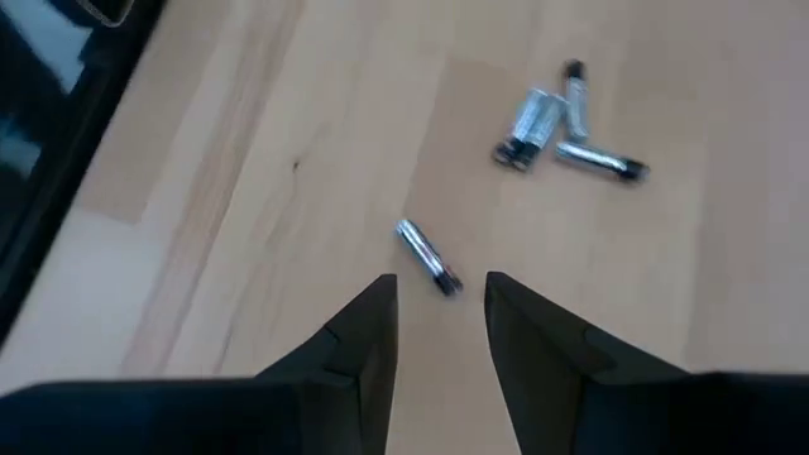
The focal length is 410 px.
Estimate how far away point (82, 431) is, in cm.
3.5
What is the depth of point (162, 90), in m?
0.24
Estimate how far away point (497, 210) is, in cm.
20.5
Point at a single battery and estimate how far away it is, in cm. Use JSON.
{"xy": [425, 258], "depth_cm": 19.5}
